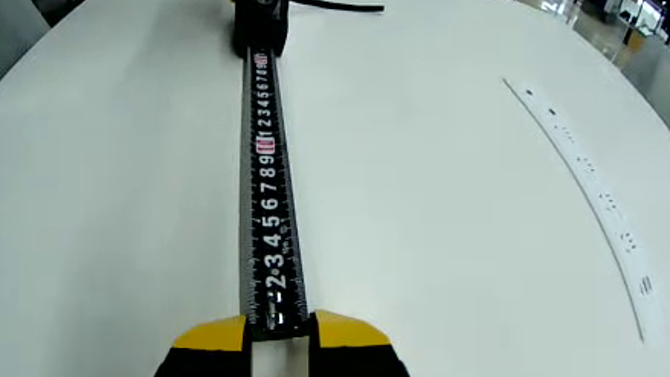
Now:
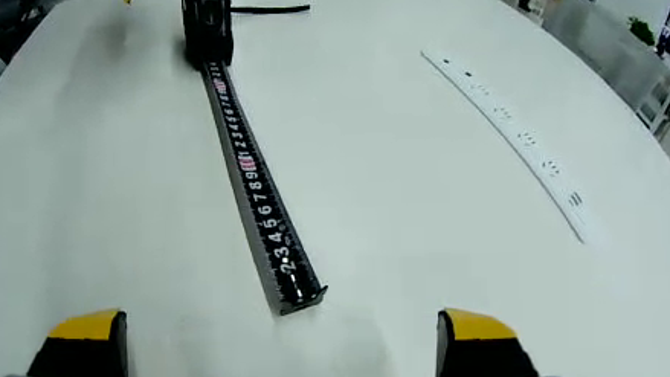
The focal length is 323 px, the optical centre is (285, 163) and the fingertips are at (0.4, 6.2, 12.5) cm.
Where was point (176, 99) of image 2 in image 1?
[212, 86]
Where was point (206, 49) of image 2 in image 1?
[257, 35]
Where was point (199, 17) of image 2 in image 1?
out of view
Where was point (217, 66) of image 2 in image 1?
[264, 53]
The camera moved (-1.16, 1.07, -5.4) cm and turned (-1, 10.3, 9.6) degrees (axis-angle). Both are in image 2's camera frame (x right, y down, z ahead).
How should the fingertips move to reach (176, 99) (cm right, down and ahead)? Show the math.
In image 1: (212, 86)
Lens distortion: small
Without the rotation = (212, 86) rotated by (1, -10.3, -9.6) degrees = (134, 94)
Parallax in x = 134 - 176 = -42 px
Pixels from centre = 134 - 285 = -151 px
Depth = (focal length · move right - pixels from centre · move ahead) / parallax = (323 · (-1.16) - (-151) · (-5.4)) / (-42) = (-374.68 - 815.4) / (-42) = -1190.08 / (-42) = 28.3 cm
Right of the camera ≈ -10.0 cm
Down from the camera ≈ -5.9 cm
Offset = (right, down, depth) - fingertips = (-10.0, -5.9, 28.3) - (0.4, 6.2, 12.5) = (-10.4, -12.1, 15.8) cm
Would the fingertips close on that exact spot? no
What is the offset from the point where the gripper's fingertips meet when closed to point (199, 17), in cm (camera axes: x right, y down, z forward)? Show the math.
In image 1: out of view, so can't triangulate
Estimated depth ≈ 27.7 cm
Right of the camera ≈ -8.1 cm
Down from the camera ≈ -13.9 cm
Offset = (right, down, depth) - fingertips = (-8.1, -13.9, 27.7) - (0.4, 6.2, 12.5) = (-8.5, -20.1, 15.2) cm
Would the fingertips close on that exact spot? no
